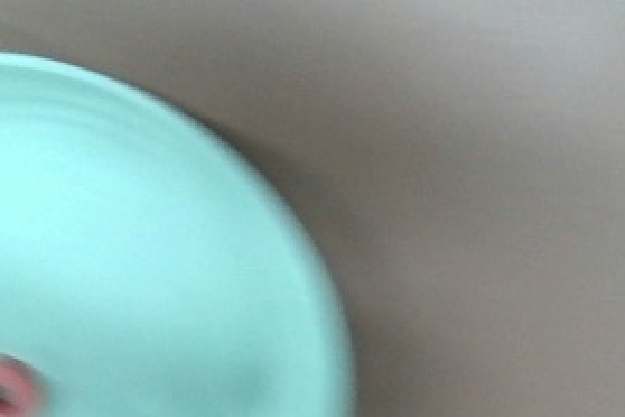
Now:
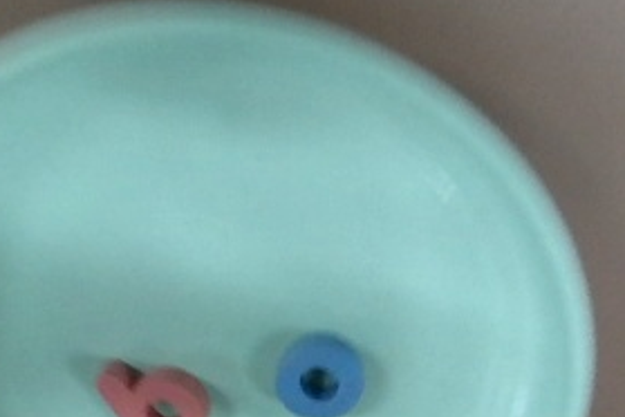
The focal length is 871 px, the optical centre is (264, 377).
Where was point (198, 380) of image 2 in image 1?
[33, 371]
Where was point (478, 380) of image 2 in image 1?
[260, 395]
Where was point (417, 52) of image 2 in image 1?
[218, 116]
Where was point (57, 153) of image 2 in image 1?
out of view
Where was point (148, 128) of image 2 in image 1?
out of view
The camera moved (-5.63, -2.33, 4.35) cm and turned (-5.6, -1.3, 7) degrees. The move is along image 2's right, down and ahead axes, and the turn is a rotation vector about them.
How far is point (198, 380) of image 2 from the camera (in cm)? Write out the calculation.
In image 1: (33, 371)
Lens distortion: small
Without the rotation = (33, 371) rotated by (5.6, 1.3, -7) degrees = (49, 313)
Disparity in x = 49 − 198 = -149 px
Pixels from centre = 49 − 264 = -215 px
Depth = (focal length × move right − pixels from centre × move ahead) / disparity = (871 × (-5.63) − (-215) × 4.35) / (-149) = (-4903.73 − (-935.25)) / (-149) = -3968.48 / (-149) = 26.6 cm
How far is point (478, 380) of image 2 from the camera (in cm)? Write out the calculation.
In image 1: (260, 395)
Lens distortion: small
Without the rotation = (260, 395) rotated by (5.6, 1.3, -7) degrees = (277, 309)
Disparity in x = 277 − 478 = -201 px
Pixels from centre = 277 − 264 = 13 px
Depth = (focal length × move right − pixels from centre × move ahead) / disparity = (871 × (-5.63) − 13 × 4.35) / (-201) = (-4903.73 − 56.55) / (-201) = -4960.28 / (-201) = 24.7 cm
